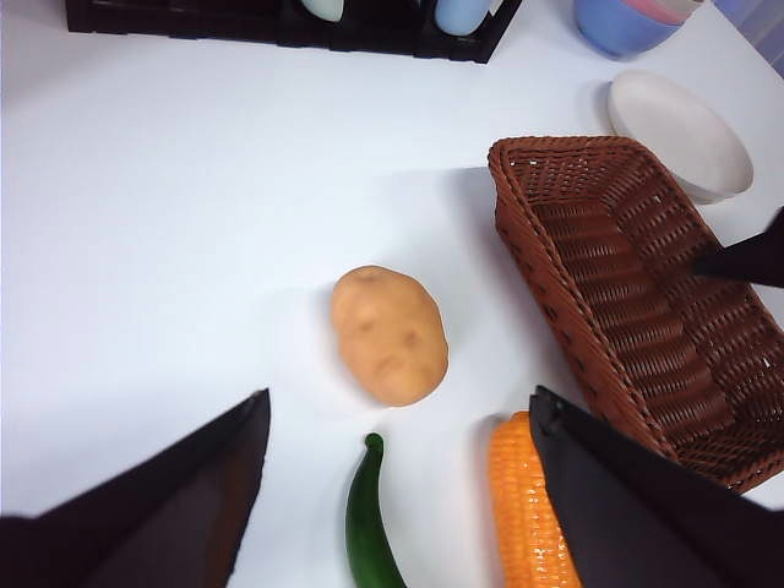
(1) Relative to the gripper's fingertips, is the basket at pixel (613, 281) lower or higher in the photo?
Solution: The basket at pixel (613, 281) is higher in the photo.
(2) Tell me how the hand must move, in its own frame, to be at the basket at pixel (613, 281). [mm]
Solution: It's 182 mm to the right, 85 mm down and 337 mm forward in the gripper's frame.
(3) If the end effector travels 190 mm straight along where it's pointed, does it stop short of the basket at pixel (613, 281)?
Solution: Yes.
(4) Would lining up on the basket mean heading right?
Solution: Yes.
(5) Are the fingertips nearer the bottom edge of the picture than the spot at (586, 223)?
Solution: Yes.
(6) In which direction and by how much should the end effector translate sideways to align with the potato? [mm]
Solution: 7 mm to the left, roughly.
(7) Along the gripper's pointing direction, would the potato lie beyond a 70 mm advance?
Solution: Yes.
